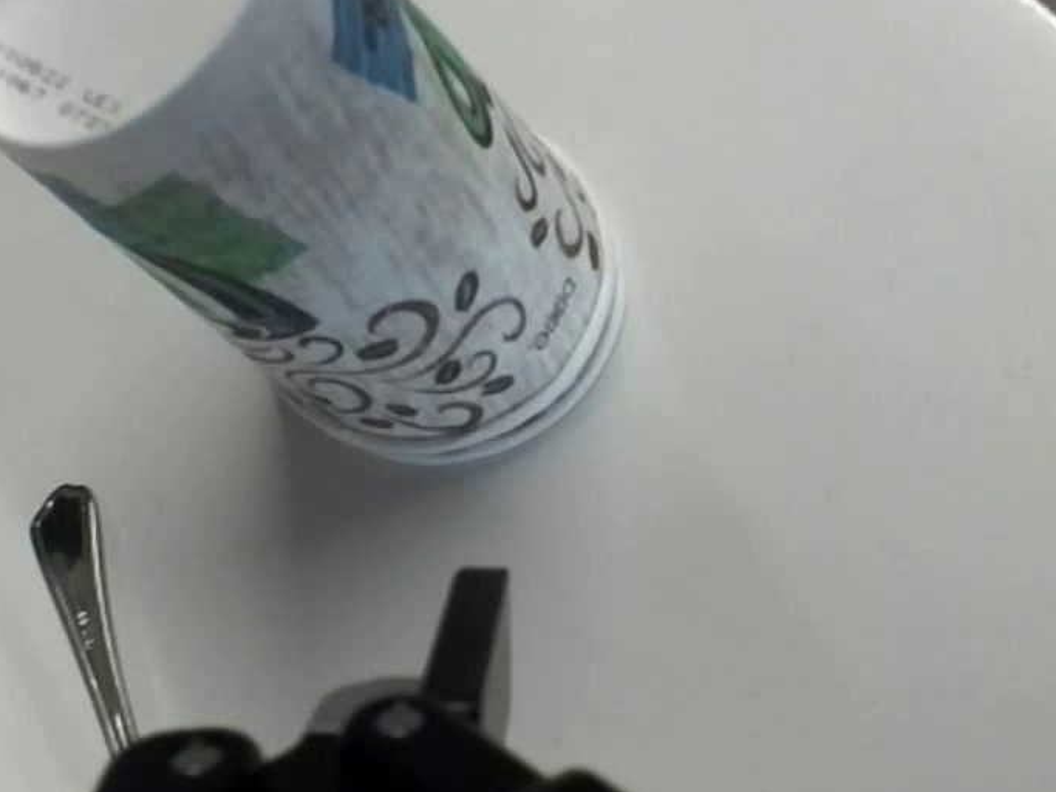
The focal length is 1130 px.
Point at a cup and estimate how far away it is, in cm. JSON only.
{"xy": [198, 65], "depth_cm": 15.5}
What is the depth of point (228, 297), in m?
0.19
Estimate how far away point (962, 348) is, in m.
0.23
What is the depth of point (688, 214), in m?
0.26
